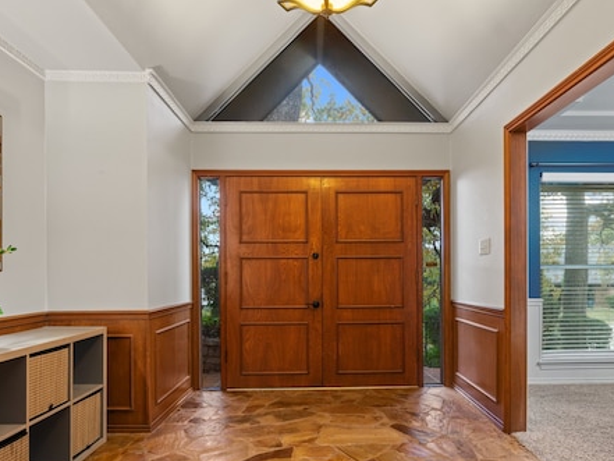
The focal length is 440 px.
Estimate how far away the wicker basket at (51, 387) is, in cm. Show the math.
Endpoints: (68, 346), (28, 419)
Physical size ≈ 44.3 cm
Size in pixels = √((68 − 28)² + (419 − 346)²) = 83 px
Distance = focal length × physical size / size in pixels = 440 × 44.3 / 83 = 234.8 cm
